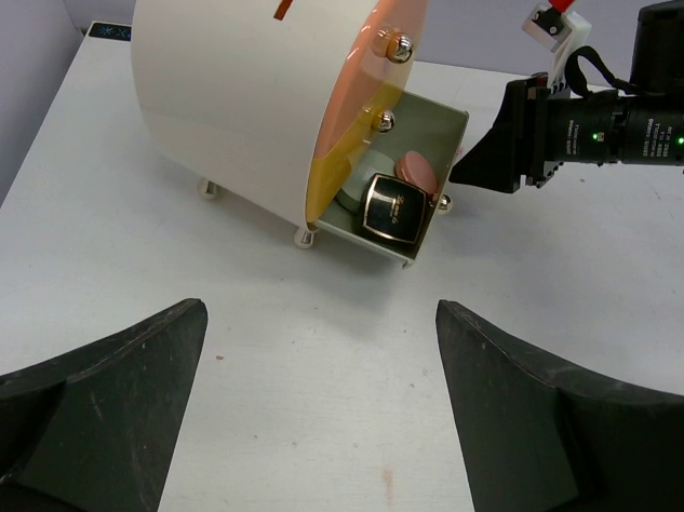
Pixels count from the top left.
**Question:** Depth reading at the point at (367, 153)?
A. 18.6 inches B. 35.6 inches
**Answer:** A

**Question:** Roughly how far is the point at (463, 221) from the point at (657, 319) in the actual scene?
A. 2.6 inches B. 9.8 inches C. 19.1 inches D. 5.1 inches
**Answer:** B

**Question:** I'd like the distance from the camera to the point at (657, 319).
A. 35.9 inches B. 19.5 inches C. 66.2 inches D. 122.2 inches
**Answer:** B

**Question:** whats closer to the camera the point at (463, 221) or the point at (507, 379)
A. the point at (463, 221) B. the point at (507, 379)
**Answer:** B

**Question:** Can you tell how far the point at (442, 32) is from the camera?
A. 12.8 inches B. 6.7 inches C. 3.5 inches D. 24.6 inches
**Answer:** D

